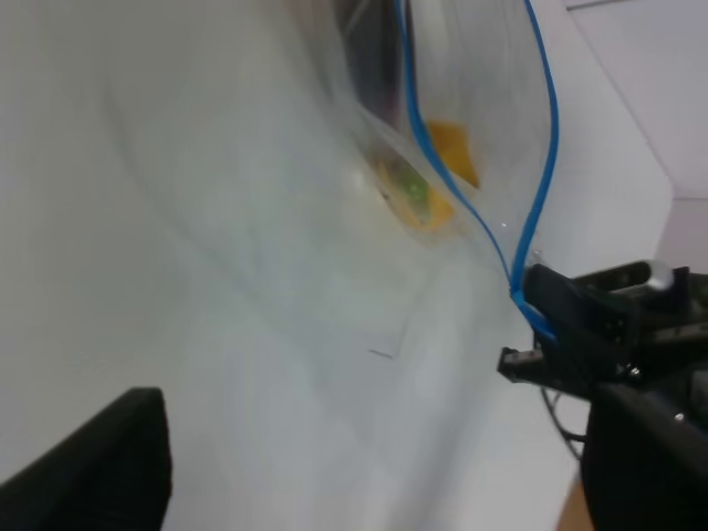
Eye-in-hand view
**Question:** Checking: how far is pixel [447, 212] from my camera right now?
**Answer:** Looks like 22.5 inches.

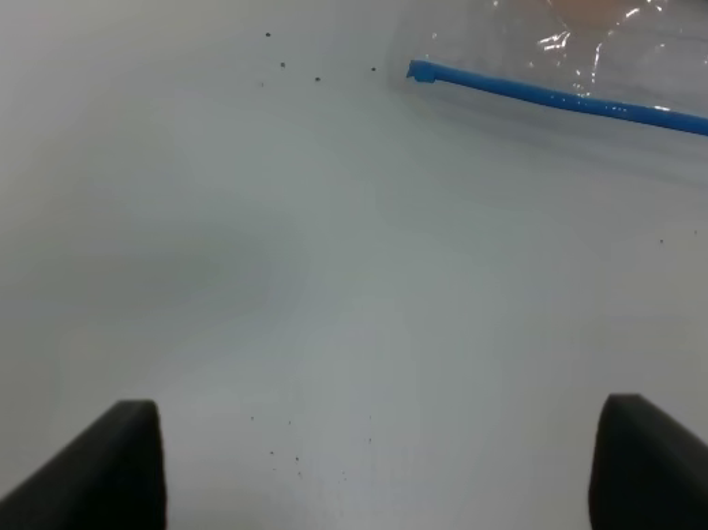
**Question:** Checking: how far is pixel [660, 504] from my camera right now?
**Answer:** Looks like 3.9 inches.

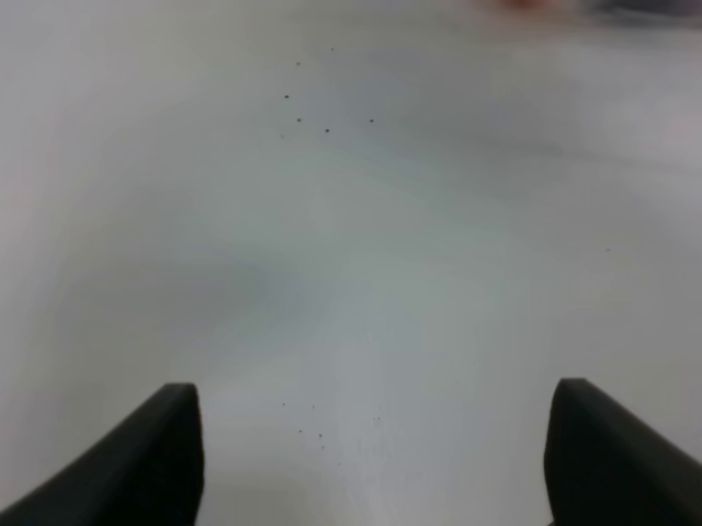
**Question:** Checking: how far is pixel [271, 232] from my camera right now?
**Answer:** Looks like 17.0 inches.

